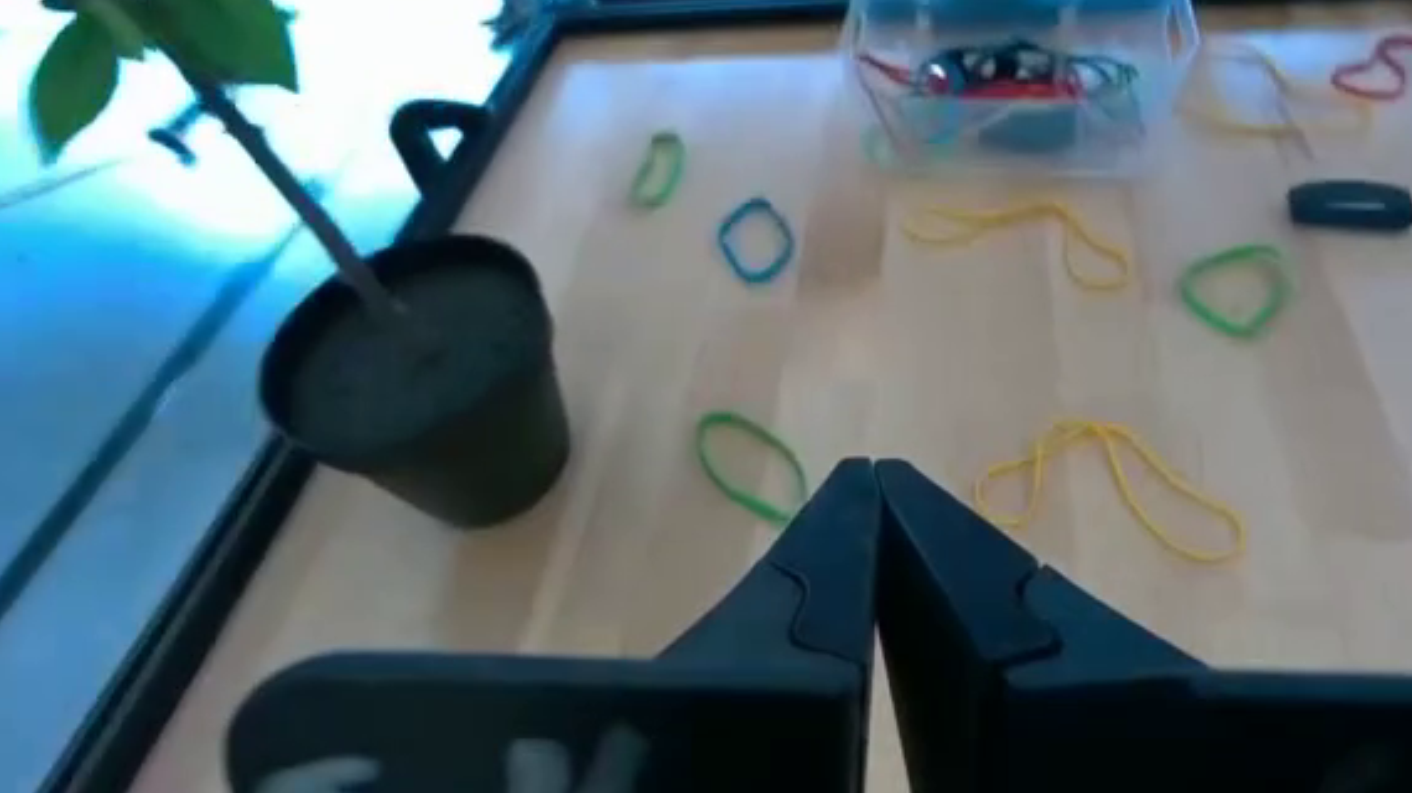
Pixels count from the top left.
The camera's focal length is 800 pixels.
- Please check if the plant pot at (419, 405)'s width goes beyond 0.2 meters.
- no
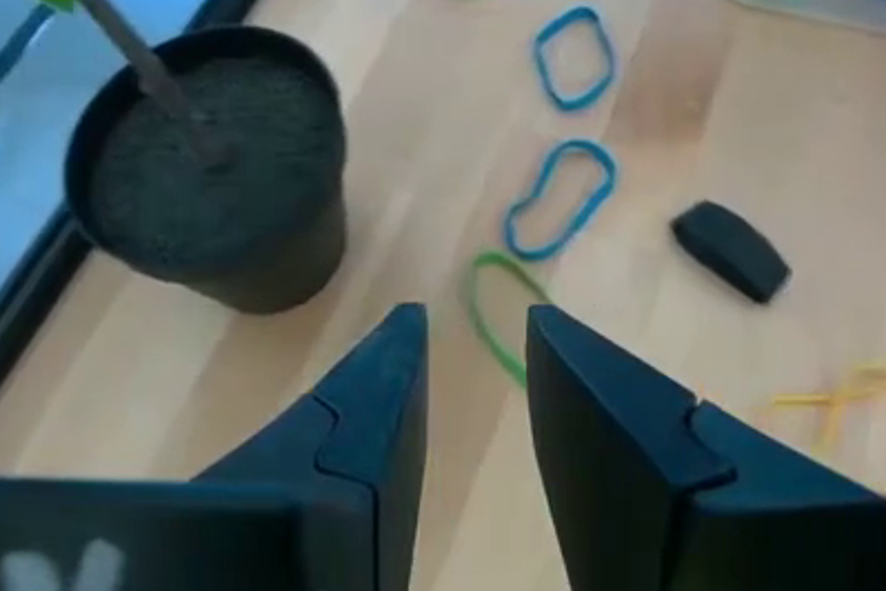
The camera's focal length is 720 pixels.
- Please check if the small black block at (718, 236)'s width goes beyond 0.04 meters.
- no
